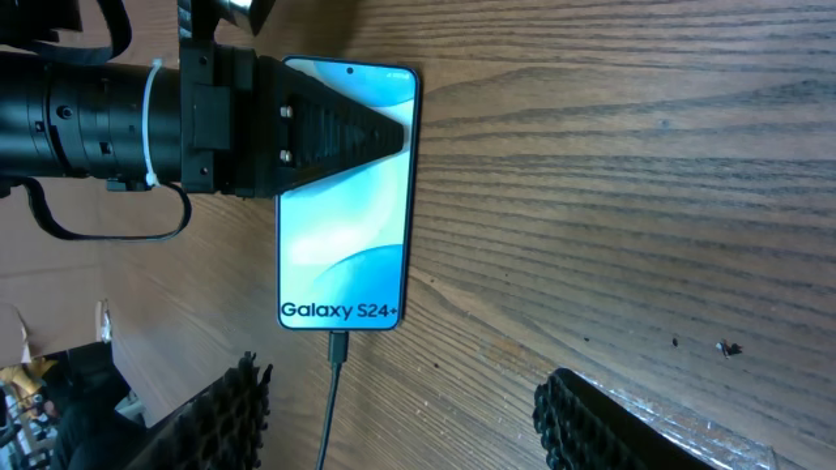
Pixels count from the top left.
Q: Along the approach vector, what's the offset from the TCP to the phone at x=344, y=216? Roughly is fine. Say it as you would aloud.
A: one hundred fifty-four millimetres
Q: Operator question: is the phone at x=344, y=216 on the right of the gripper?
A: no
